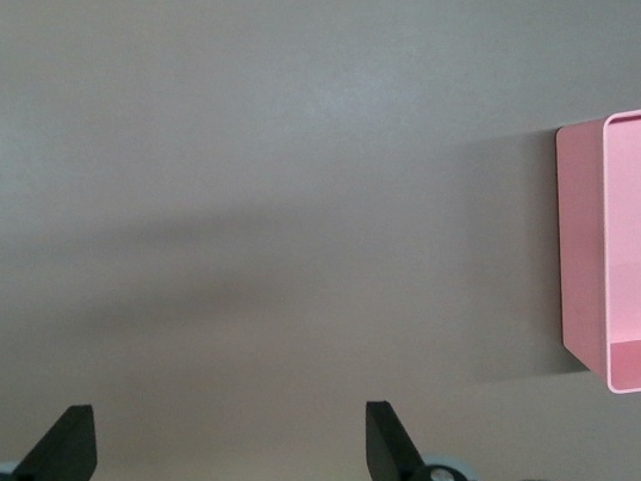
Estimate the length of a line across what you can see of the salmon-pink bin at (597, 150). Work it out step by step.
True size ≈ 30.1 cm
Opposite edges: (598, 119), (598, 374)
Size in pixels = 374 - 119 = 255 px
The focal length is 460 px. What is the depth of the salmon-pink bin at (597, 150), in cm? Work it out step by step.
Depth = focal length · true size / size in pixels = 460 · 30.1 / 255 = 54.3 cm
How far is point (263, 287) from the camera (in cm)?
62.9
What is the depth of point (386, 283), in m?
0.622
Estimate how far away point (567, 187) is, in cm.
56.9
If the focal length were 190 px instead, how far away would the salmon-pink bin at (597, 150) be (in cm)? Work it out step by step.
Depth = focal length · true size / size in pixels = 190 · 30.1 / 255 = 22.4 cm
